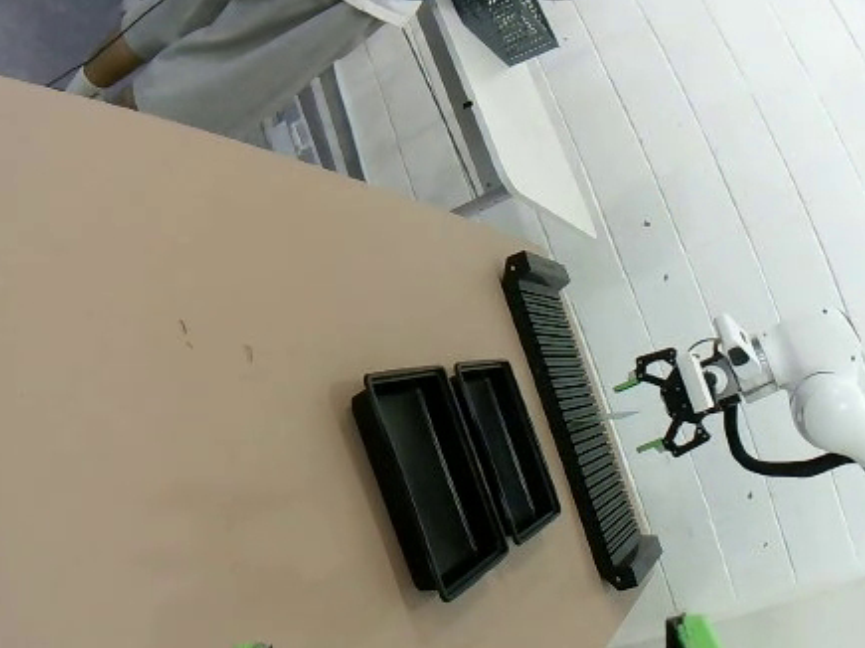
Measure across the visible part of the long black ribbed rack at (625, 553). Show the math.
Actual size ≈ 47.9 cm
Opposite edges: (525, 253), (637, 582)
Apparent size = √((637 − 525)² + (582 − 253)²) = 348 px
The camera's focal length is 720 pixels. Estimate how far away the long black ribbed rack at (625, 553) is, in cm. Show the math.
Distance = focal length × actual size / apparent size = 720 × 47.9 / 348 = 99.1 cm
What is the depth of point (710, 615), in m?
2.103
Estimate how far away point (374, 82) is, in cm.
252.8
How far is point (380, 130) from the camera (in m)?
2.536
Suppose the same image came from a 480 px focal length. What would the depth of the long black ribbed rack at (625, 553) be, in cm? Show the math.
Distance = focal length × actual size / apparent size = 480 × 47.9 / 348 = 66.1 cm
